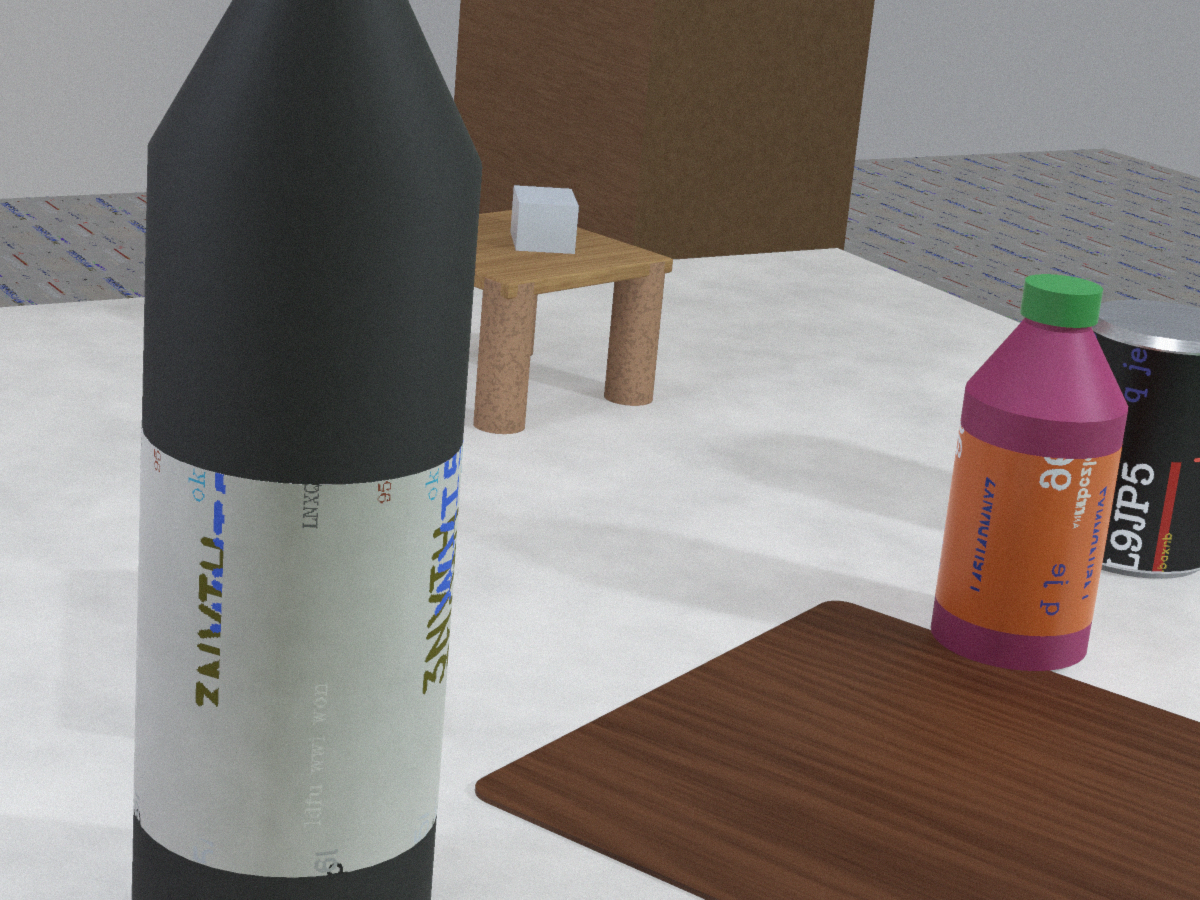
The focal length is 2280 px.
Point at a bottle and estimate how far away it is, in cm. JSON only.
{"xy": [1032, 488], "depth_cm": 87.3}
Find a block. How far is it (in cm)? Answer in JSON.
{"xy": [544, 219], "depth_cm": 115.3}
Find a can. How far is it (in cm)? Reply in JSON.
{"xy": [1155, 437], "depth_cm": 98.6}
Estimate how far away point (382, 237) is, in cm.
57.1
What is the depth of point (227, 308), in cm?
57.5
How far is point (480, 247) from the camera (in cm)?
115.7
